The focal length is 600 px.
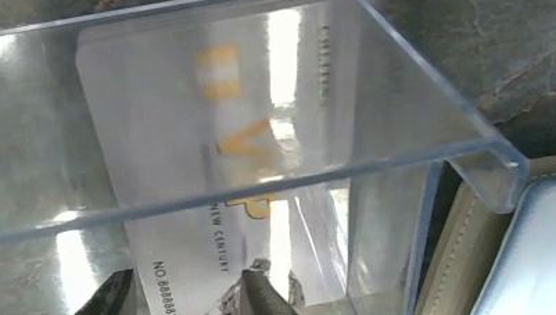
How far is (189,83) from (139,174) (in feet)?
0.081

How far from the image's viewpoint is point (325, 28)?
0.127 metres

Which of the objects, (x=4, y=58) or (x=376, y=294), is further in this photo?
(x=376, y=294)

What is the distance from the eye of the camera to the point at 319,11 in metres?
0.125

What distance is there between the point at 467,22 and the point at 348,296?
8.4 cm

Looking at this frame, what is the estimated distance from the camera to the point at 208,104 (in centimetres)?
13.1

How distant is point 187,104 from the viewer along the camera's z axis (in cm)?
13.0

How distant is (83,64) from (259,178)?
4.7 cm

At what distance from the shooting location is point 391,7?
0.436 ft

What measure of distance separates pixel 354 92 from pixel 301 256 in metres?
0.053

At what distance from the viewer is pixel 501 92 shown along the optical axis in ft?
0.500

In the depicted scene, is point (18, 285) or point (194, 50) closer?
point (194, 50)

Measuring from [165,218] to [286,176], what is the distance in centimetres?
3.1

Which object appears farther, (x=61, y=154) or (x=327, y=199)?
(x=327, y=199)

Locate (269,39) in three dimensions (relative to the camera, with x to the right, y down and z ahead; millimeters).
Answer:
(-2, -24, 126)

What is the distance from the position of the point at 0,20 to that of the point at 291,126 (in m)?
0.065

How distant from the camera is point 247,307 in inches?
5.12

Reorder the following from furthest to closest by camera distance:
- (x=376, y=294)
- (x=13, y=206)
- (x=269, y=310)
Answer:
(x=376, y=294), (x=13, y=206), (x=269, y=310)

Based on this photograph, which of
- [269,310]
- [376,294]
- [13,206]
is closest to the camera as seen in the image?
[269,310]

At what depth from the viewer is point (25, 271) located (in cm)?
15.1

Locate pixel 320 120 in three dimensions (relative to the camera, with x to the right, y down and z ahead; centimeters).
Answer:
(0.9, -0.8, 13.7)

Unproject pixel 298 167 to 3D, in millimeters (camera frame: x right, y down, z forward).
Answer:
(4, 2, 141)

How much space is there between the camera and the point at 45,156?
0.132 meters
